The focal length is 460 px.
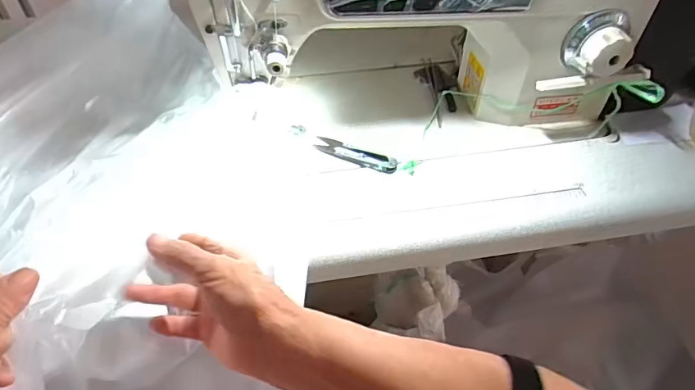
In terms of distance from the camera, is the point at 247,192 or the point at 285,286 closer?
the point at 285,286

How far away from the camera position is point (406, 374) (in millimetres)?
278

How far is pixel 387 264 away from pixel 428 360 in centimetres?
14.5

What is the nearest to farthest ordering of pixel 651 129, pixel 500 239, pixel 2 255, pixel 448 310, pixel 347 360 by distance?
pixel 347 360 < pixel 2 255 < pixel 500 239 < pixel 651 129 < pixel 448 310

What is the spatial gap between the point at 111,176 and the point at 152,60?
218mm

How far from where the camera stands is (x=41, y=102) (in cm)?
48.3

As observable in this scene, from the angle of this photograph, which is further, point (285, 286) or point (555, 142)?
point (555, 142)

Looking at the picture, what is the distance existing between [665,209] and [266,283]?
1.278 feet

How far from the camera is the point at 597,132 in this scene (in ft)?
1.648

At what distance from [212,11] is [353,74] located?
24.8 cm

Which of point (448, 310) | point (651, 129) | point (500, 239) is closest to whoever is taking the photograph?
point (500, 239)

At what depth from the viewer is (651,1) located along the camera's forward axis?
16.78 inches

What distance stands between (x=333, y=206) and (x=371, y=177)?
0.163ft

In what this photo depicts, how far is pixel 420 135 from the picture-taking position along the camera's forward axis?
508 millimetres

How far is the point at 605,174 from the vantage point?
0.466m

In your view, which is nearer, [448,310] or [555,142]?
[555,142]

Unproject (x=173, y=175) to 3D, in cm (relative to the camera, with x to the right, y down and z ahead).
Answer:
(-17.0, -1.9, 45.1)

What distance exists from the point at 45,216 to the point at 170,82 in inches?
9.56

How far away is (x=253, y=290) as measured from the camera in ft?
0.965

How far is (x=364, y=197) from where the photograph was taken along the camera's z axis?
46.0 centimetres

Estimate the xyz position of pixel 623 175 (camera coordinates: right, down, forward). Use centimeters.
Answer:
(27.4, -1.9, 46.0)

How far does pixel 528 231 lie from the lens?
0.433 metres

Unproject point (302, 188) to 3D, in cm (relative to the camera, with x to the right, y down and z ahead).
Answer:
(-4.6, -0.7, 46.9)
